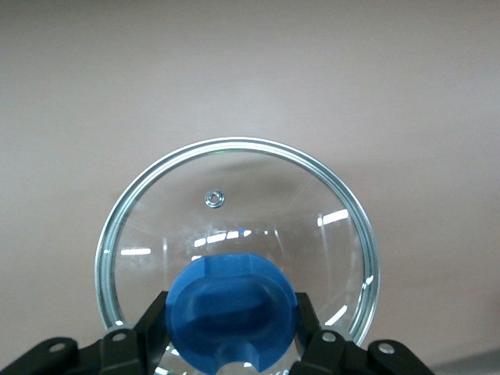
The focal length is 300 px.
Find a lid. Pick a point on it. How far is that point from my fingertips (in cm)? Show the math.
Where the fingertips would meet: at (233, 305), depth ≈ 16.4 cm
Lid: at (221, 195), depth ≈ 34.3 cm
Forward = object depth − fingertip depth = 34.3 − 16.4 = 17.9 cm
Right of the fingertips ≈ -2.5 cm
Down from the fingertips ≈ -5.7 cm
Straight-line distance = √(forward² + right² + down²) = √(17.9² + (-2.5)² + (-5.7)²) = 19.0 cm
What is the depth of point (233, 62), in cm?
32.7
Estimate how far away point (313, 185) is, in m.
0.340
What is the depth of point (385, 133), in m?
0.337
